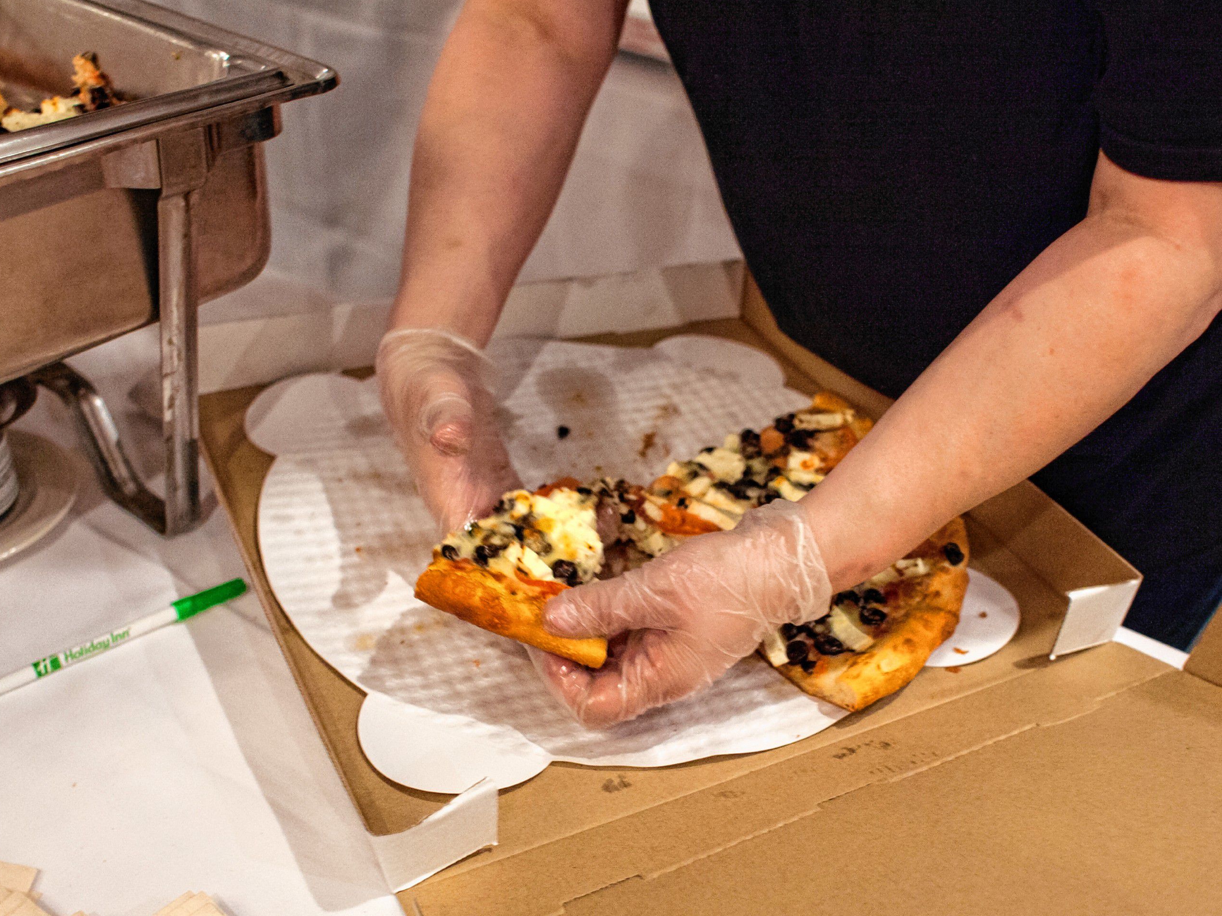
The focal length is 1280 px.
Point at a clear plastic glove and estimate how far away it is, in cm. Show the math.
Location: (687, 615)
Edge pixels: (549, 687), (816, 543)
Size in the image = √((816 - 549)² + (687 - 543)²) = 303 px
Actual size ≈ 13.5 cm
Distance = focal length × actual size / size in the image = 1280 × 13.5 / 303 = 57.0 cm
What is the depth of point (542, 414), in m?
0.817
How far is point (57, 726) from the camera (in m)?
0.608
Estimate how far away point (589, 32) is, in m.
0.748
